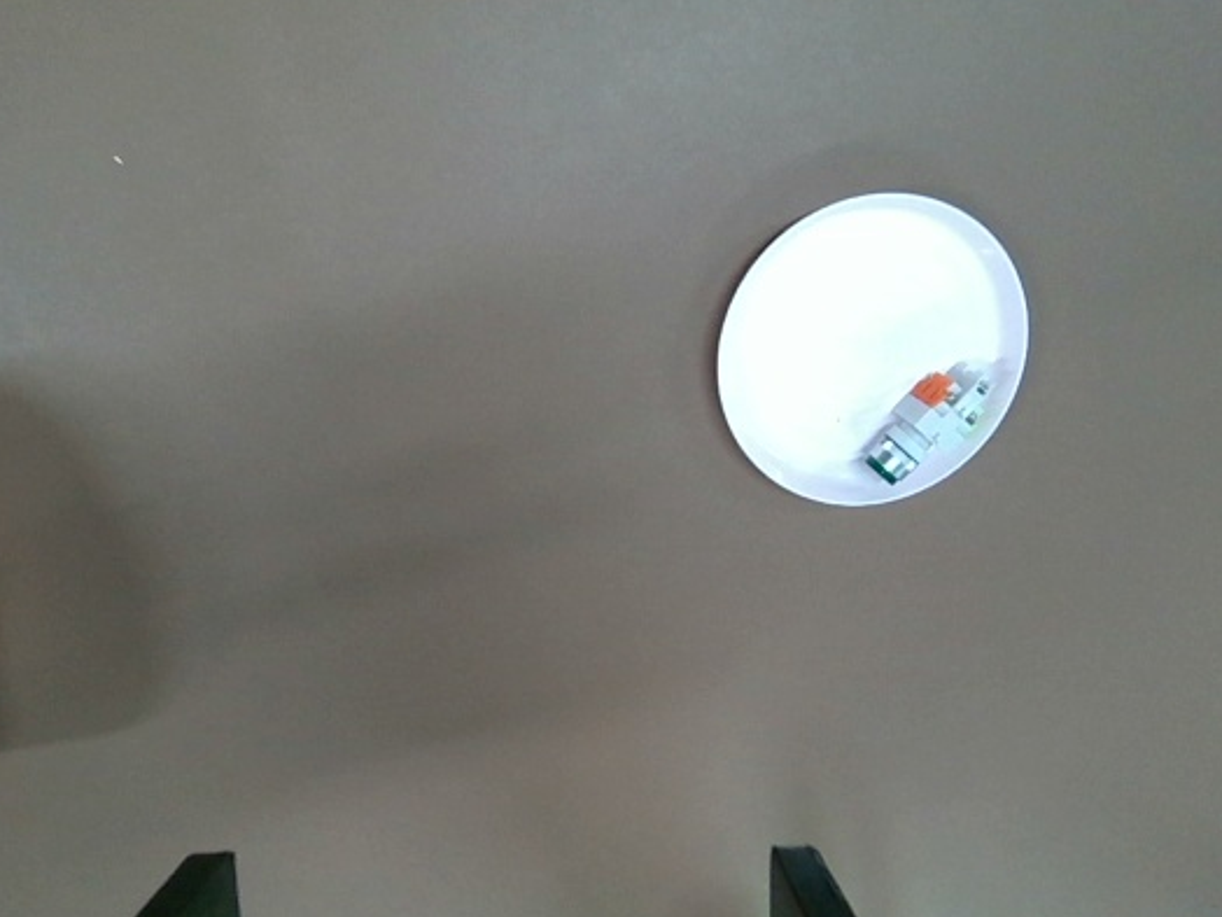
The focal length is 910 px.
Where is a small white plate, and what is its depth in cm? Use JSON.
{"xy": [889, 288], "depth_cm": 53.2}
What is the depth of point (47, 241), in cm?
51.3
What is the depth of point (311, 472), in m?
0.568
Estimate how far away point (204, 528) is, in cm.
58.0
